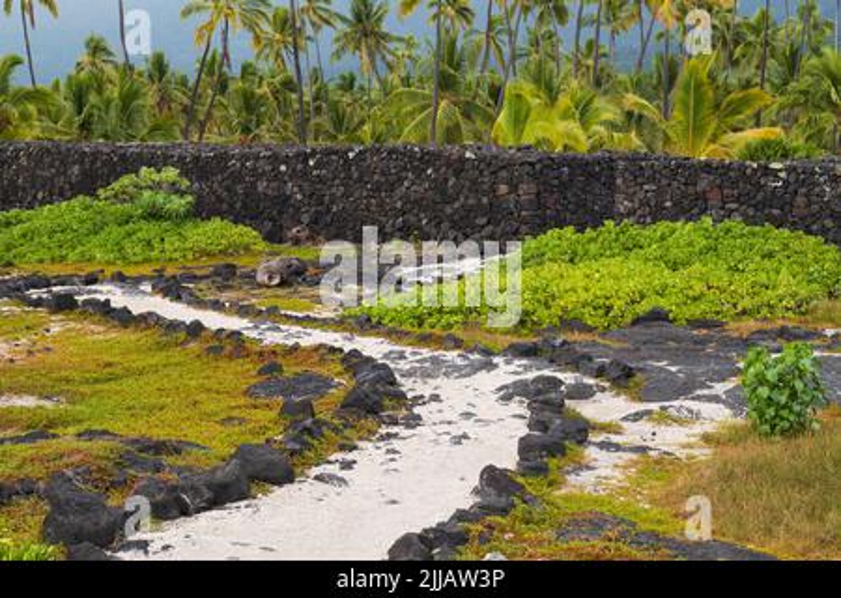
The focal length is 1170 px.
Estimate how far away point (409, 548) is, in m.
7.293
